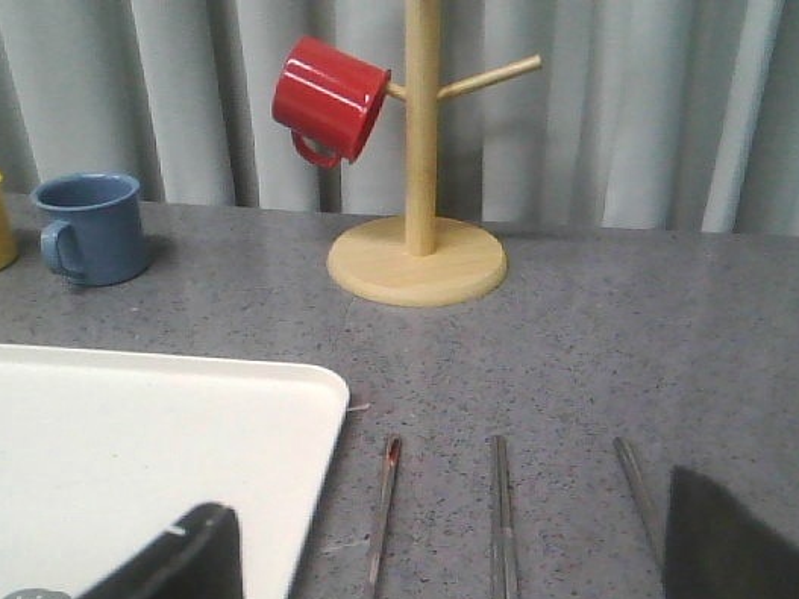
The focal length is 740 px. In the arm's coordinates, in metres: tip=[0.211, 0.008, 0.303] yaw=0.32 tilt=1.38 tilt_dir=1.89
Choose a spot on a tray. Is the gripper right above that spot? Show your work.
Tray: pixel (132, 442)
Going straight down, the gripper lands: below the image
Gap right in the image ≈ -0.184 m
Gap up in the image ≈ 0.252 m
Image right, in the arm's axes = (cos(yaw), sin(yaw)) = (cos(0.32), sin(0.32)) = (0.949, 0.315)
Image up, in the arm's axes = (-sin(yaw), cos(yaw)) = (-0.315, 0.949)
Move = gap right × image right + gap up × image up = -0.184 × (0.949, 0.315) + 0.252 × (-0.315, 0.949) = (-0.254, 0.181) m
New position = tip + move = (0.211, 0.008) + (-0.254, 0.181) = (-0.043, 0.189) m
Length of the move = √((-0.254)² + 0.181²) = 0.312 m
Lined up (within 0.02 m)? 0.312 ≥ 0.02, so no
